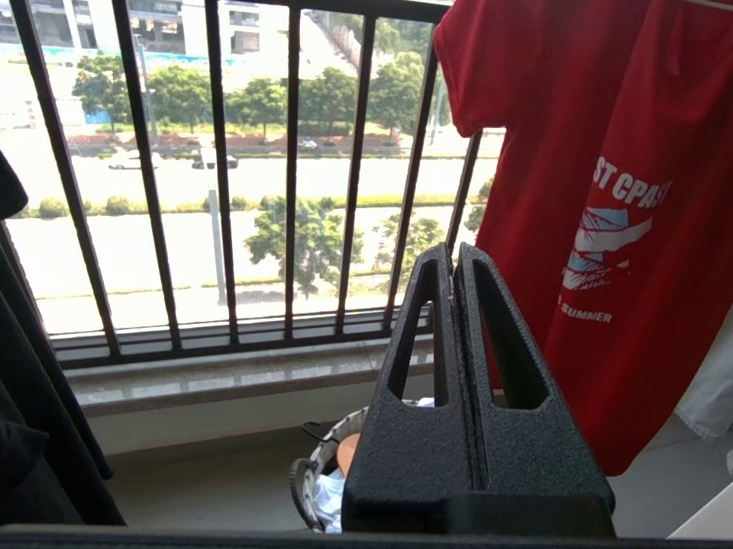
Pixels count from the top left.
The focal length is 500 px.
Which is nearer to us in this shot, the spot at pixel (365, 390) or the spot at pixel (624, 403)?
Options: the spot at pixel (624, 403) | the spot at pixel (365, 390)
the spot at pixel (624, 403)
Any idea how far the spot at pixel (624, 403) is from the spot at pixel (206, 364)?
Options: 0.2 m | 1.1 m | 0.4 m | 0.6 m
1.1 m
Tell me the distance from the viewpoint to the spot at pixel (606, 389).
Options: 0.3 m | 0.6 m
0.6 m
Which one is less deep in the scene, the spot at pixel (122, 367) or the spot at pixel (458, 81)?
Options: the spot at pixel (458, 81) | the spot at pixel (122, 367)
the spot at pixel (458, 81)
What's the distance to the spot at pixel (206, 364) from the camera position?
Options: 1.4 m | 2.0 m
1.4 m
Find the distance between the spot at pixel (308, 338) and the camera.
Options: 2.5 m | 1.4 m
1.4 m
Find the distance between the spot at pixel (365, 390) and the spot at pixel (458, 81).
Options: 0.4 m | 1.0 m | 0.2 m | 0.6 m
1.0 m
